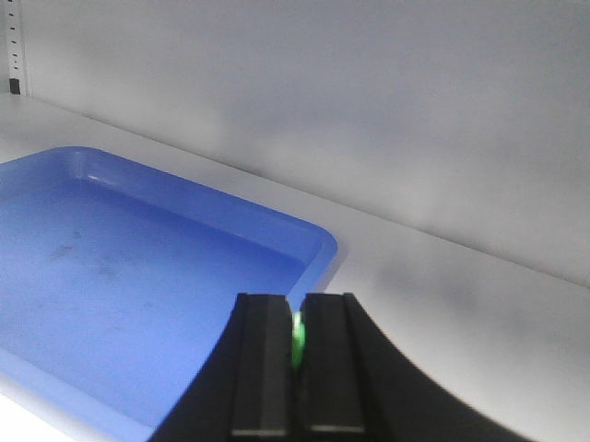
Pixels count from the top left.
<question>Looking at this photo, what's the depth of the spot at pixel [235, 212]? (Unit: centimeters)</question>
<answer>Around 44.4 centimeters.</answer>
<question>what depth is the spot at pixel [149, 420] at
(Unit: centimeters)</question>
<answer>Around 25.6 centimeters.</answer>
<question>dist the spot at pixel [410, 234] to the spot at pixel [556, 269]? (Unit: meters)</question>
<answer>Around 0.156 meters.</answer>
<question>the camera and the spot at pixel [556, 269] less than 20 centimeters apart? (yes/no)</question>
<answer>No.</answer>
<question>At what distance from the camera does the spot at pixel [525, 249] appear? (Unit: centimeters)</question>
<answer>Around 50.0 centimeters.</answer>
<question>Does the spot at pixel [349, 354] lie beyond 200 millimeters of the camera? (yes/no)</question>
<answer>No.</answer>
